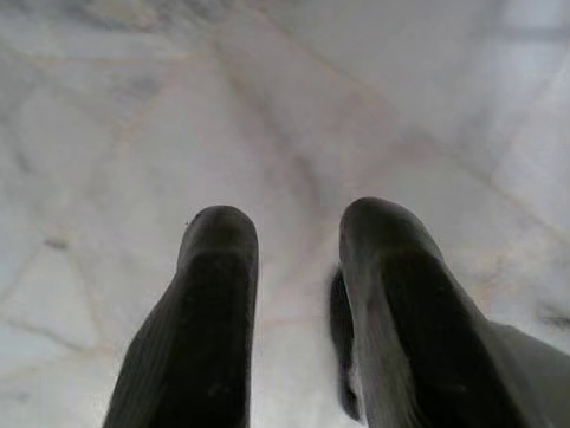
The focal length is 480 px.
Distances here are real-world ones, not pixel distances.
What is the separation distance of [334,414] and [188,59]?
1.675 feet

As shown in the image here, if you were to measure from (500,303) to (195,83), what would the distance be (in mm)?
493

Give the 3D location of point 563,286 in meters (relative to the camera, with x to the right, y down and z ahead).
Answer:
(0.348, 0.091, 0.613)

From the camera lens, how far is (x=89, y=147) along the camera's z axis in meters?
0.66

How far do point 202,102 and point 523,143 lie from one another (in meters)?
0.42

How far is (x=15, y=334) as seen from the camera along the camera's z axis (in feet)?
2.17

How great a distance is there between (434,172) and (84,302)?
0.50 m

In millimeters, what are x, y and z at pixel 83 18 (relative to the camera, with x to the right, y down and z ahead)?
(-296, -288, 687)

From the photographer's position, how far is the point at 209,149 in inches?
25.56

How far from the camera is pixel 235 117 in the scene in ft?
2.13

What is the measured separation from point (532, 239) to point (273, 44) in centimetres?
42.2

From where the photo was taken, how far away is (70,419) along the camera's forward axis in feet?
2.13

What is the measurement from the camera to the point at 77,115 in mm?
669

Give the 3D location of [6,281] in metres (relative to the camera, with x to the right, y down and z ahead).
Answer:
(-0.394, 0.096, 0.665)

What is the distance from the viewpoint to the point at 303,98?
64.5 cm

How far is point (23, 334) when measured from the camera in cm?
66.0

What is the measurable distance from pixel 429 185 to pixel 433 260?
57.5cm

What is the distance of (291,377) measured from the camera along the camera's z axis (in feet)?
2.06
